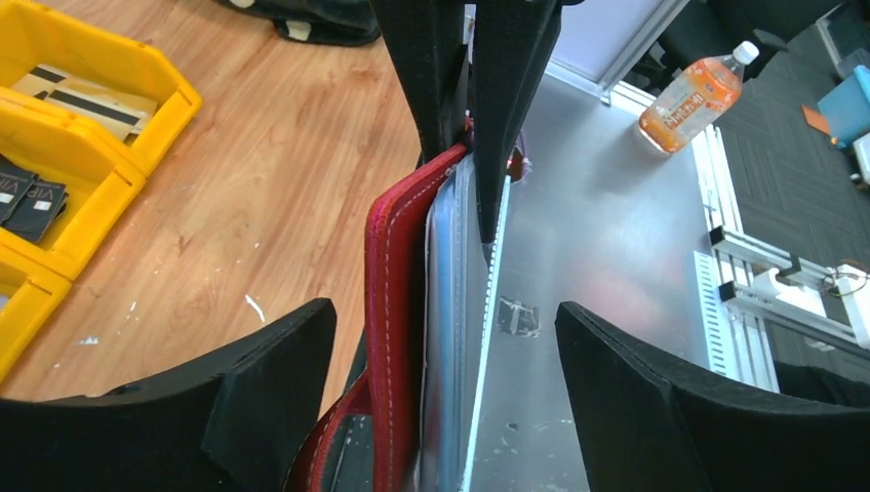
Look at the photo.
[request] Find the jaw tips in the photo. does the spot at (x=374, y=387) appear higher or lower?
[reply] In the photo, the spot at (x=374, y=387) appears lower than the jaw tips.
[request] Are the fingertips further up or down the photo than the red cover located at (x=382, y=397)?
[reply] In the photo, the fingertips appear further up.
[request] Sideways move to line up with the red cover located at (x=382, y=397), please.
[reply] Measured sideways from the fingers, the position of the red cover located at (x=382, y=397) is 11 mm to the left.
